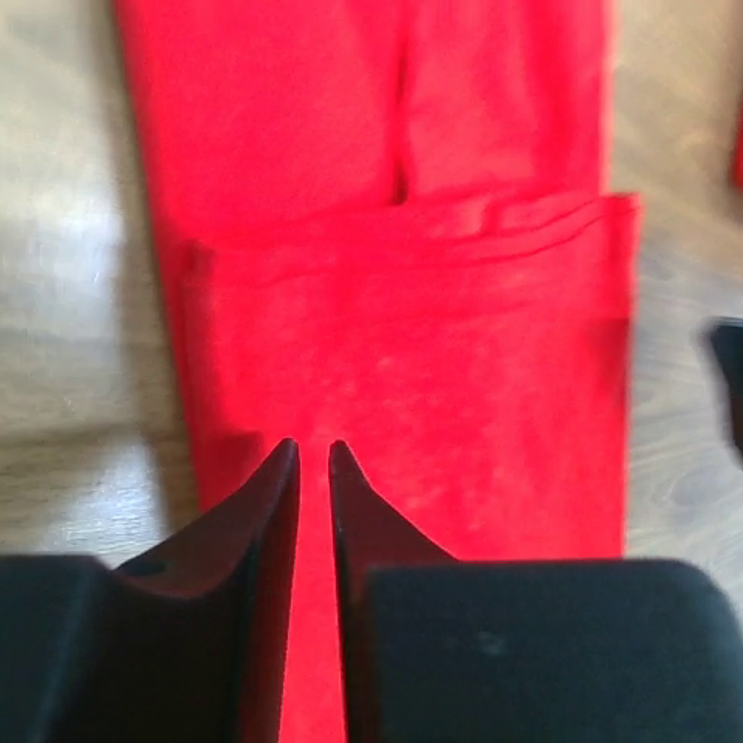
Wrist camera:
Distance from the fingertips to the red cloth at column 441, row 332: 9 cm.
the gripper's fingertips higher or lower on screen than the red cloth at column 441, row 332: Lower.
